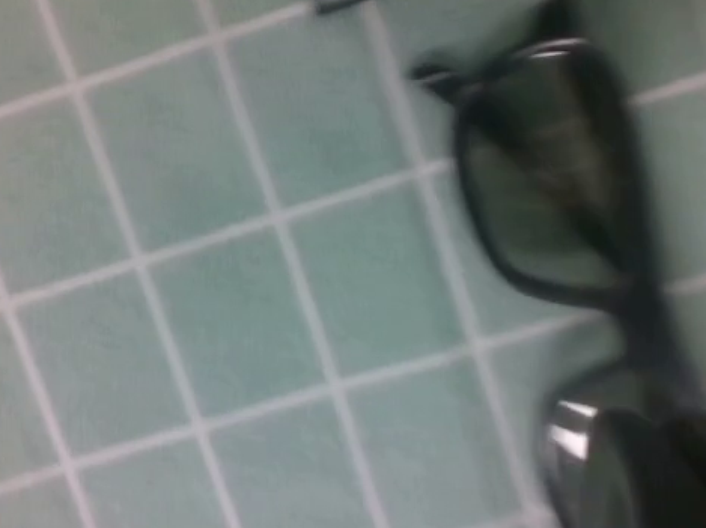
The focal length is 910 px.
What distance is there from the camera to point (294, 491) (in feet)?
0.835

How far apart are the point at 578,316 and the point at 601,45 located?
2.79 inches

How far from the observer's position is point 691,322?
9.83 inches

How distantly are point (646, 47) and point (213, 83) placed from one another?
0.373 ft

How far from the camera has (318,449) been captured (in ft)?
0.832

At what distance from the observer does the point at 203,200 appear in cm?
24.9

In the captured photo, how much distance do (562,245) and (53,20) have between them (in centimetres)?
14.8

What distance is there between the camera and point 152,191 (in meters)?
0.249

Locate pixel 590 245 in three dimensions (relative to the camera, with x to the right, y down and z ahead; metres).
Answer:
(0.063, -0.005, 0.247)

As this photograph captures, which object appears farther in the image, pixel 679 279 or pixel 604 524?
pixel 679 279

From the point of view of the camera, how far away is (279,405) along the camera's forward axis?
0.830 feet

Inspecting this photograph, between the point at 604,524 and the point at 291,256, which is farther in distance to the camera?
the point at 291,256

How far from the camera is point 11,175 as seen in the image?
249 millimetres

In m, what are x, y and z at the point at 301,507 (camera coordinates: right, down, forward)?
(-0.014, 0.069, 0.255)

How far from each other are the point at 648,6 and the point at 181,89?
0.405ft

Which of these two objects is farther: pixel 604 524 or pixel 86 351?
pixel 86 351

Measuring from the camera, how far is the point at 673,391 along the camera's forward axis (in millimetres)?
250

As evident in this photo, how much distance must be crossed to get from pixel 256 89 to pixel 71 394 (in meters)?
0.100

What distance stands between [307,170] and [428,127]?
1.34 inches

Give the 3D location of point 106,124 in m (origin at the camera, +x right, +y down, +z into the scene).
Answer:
(-0.067, -0.038, 0.248)

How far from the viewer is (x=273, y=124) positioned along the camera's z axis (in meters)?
0.247
